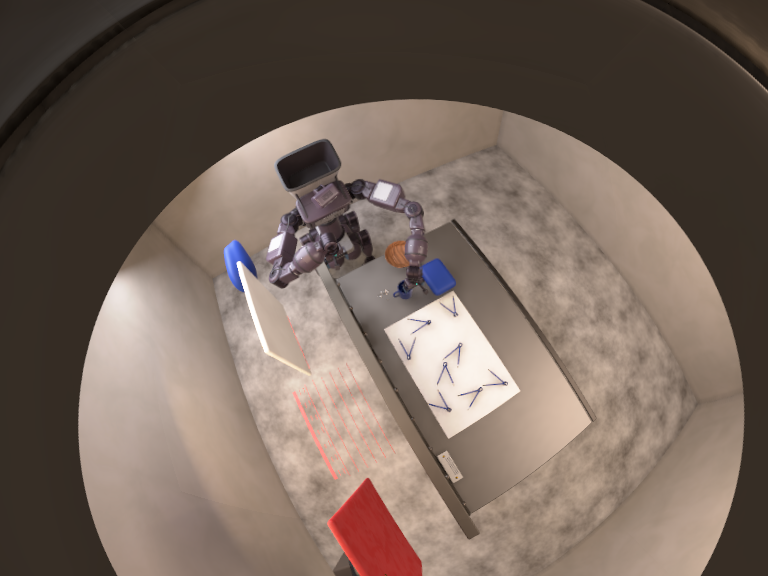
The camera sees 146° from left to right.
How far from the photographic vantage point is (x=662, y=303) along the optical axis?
2.05 meters

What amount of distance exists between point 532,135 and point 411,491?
3.65 meters

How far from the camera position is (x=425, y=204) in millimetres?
3053

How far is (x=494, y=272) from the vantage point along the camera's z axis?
181.5 cm

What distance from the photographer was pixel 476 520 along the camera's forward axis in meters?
1.76

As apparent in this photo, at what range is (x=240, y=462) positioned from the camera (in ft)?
5.46

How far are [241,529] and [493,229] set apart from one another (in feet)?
10.55

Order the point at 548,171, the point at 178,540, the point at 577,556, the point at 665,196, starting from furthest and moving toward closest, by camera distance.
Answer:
the point at 548,171 → the point at 577,556 → the point at 178,540 → the point at 665,196

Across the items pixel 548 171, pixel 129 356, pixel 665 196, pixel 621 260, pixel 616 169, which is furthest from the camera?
pixel 548 171

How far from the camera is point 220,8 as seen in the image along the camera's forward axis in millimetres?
74

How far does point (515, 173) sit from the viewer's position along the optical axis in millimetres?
3174

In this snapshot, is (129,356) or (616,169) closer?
(129,356)

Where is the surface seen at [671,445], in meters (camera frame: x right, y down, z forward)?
(2.799, 1.533, 1.662)

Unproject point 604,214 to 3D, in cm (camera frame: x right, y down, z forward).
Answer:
(221.3, -73.8, 238.9)

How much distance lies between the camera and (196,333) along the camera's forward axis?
2055 millimetres

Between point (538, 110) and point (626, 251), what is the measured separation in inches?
131.69

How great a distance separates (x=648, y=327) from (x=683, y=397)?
90.2 centimetres

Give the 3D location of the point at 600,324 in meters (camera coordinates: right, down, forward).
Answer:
(2.044, 0.345, 2.314)

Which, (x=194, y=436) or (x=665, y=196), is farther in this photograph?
(x=194, y=436)

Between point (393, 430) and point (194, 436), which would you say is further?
point (393, 430)

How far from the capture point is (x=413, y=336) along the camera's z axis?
169.0 centimetres

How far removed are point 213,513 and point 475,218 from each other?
322.2 centimetres

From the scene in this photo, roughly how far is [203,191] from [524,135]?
3326 mm
